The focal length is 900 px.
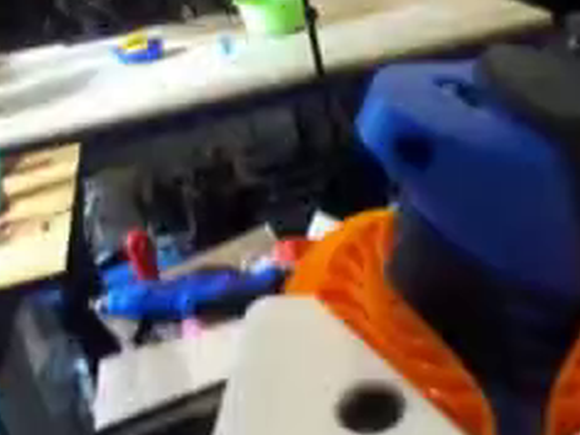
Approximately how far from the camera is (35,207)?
172.5cm

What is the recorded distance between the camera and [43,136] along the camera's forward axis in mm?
2051

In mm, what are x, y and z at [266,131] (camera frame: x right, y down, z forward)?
(-71, -288, 3082)

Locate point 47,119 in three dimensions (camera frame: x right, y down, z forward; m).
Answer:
(-0.519, -0.222, 2.145)

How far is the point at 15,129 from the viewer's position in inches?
83.05

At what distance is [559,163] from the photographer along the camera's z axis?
0.13m

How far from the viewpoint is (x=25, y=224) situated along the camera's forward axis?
1.67 meters

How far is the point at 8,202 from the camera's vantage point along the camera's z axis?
176.7cm

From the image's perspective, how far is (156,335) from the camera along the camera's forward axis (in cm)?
115.5

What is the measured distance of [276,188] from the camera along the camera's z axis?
298.6 cm

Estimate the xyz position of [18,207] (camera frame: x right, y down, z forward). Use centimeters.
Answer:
(-46.7, -2.1, 174.4)

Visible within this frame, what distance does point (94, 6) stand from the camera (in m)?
2.87
